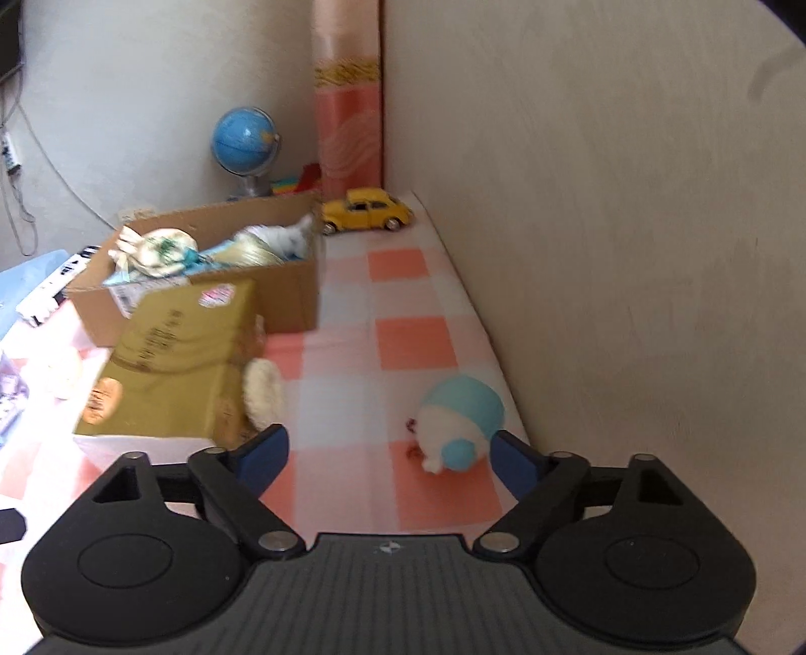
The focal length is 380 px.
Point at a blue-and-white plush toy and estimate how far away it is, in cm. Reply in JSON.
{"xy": [460, 414], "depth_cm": 18.1}
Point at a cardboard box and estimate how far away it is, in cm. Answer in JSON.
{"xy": [289, 287], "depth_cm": 25.8}
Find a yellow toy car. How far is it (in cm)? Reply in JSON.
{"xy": [367, 208], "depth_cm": 40.8}
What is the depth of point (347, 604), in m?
0.04
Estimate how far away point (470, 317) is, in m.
0.30
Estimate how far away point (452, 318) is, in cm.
30.2
